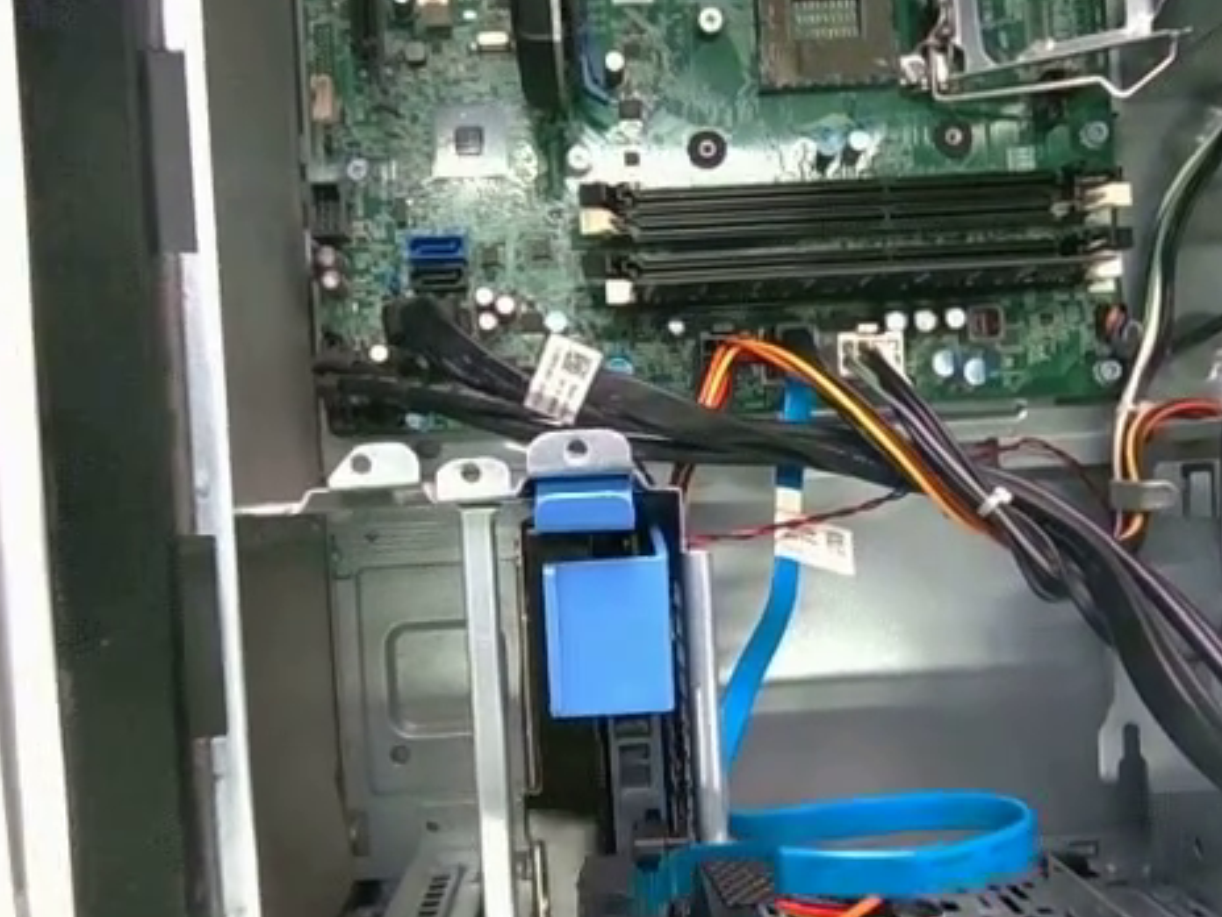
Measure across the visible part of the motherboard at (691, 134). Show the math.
True span ≈ 24.5 cm
Edges: (309, 134), (1115, 134)
Span in pixels = 1115 - 309 = 806 px
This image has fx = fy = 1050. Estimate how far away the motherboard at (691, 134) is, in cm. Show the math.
Distance from the camera = focal length * true span / span in pixels = 1050 * 24.5 / 806 = 31.9 cm
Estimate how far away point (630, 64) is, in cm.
31.7
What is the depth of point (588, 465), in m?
0.17
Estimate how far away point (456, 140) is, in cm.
31.6
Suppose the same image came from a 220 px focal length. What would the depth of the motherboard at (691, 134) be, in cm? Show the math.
Distance from the camera = focal length * true span / span in pixels = 220 * 24.5 / 806 = 6.7 cm
